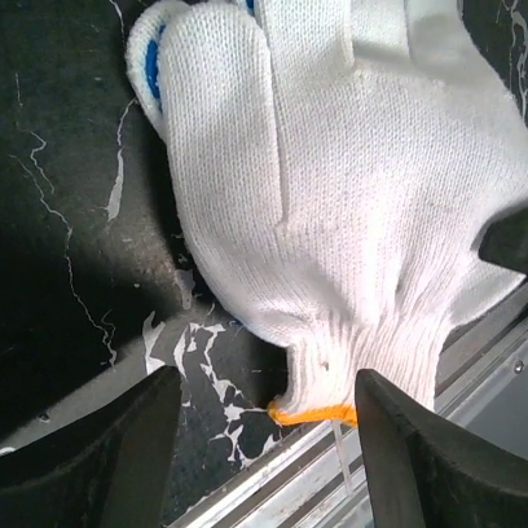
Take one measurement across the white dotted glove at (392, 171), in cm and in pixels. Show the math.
Physical size ≈ 11.7 cm
Opposite edges: (186, 242), (524, 126)
Size in pixels = sqrt((524 - 186)^2 + (242 - 126)^2) = 357 px
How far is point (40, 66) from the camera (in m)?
0.122
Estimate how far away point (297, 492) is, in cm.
24.2
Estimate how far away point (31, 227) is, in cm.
13.1
